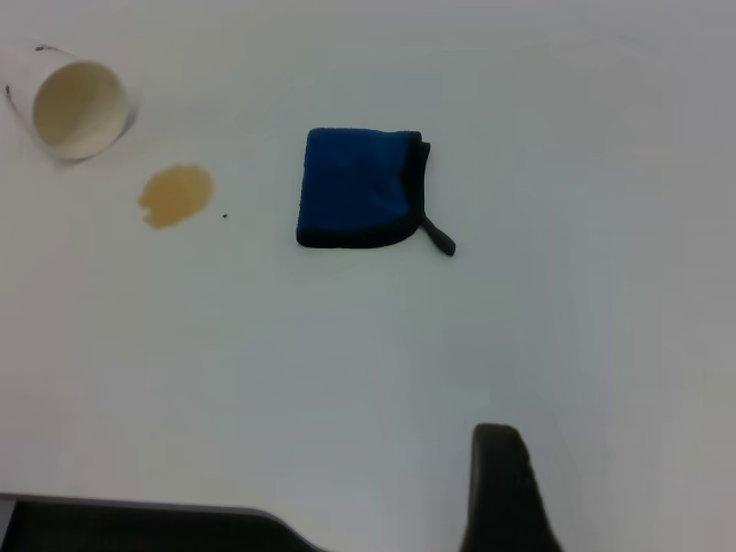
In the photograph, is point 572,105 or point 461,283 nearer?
point 461,283

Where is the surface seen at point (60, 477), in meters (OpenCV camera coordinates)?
(-0.206, 0.134, 0.483)

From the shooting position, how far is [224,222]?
23.31 inches

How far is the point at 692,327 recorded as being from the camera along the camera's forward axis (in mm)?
523

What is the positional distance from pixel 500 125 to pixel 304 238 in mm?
212

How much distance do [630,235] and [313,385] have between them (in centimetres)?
28.2

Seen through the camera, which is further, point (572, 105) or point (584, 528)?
point (572, 105)

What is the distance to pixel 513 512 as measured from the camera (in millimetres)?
95

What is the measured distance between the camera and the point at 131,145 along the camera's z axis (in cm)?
64.1

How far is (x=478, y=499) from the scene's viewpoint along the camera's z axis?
3.88 inches

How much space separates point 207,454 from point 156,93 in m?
0.366

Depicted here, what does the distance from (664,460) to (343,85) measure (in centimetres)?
42.7

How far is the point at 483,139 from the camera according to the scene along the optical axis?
628mm

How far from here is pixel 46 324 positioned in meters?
0.547

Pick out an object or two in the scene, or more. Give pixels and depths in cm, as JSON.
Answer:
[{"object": "rag", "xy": [358, 188], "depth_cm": 59.6}]

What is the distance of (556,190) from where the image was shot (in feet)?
1.951

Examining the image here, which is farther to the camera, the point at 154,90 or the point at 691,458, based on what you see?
the point at 154,90

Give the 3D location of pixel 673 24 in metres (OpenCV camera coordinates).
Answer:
(0.307, -0.254, 0.696)
